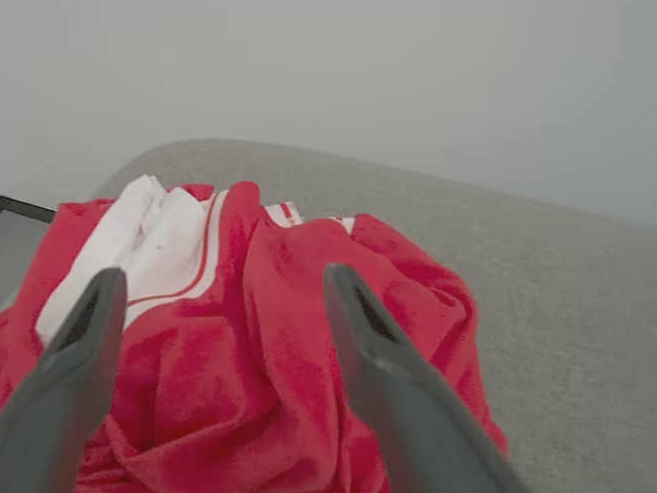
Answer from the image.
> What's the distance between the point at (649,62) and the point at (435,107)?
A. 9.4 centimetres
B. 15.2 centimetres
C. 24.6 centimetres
B
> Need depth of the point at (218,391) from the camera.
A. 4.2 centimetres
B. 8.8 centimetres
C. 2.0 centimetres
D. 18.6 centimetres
D
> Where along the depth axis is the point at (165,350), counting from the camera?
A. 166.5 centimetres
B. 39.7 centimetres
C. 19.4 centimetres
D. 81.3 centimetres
C
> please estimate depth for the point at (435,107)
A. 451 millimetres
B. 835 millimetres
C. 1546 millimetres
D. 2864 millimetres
A
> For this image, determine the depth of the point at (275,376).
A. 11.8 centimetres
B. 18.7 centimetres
B
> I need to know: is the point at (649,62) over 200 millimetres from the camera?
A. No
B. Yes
B
